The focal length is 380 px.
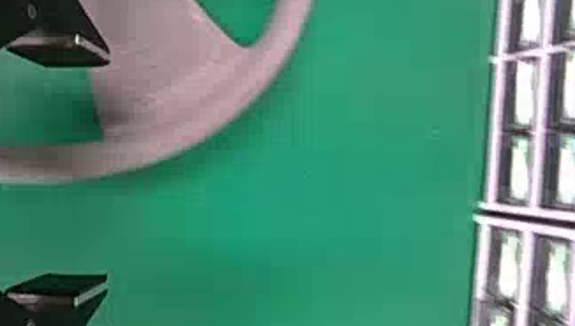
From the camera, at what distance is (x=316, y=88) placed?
344mm

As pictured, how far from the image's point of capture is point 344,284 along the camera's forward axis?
356 millimetres

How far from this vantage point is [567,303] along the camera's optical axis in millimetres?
344

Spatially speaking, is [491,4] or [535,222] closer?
[535,222]

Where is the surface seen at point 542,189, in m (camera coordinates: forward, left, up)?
(0.374, -0.249, -0.026)

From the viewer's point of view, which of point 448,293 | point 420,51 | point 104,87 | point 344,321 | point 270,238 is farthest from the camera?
point 448,293

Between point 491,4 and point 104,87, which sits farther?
point 491,4

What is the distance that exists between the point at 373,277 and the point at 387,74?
0.641 ft

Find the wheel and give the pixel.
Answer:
(168, 118)

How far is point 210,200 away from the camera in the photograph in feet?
1.028

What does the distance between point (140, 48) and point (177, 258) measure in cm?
17.1

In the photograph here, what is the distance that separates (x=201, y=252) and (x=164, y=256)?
30 millimetres

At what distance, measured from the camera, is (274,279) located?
333mm

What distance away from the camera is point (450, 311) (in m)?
0.407

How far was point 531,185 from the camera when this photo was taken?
38.1cm

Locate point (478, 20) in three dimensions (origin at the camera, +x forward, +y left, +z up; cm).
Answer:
(41.2, -20.4, 15.3)

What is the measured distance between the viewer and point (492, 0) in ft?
1.379

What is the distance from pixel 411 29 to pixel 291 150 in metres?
0.172
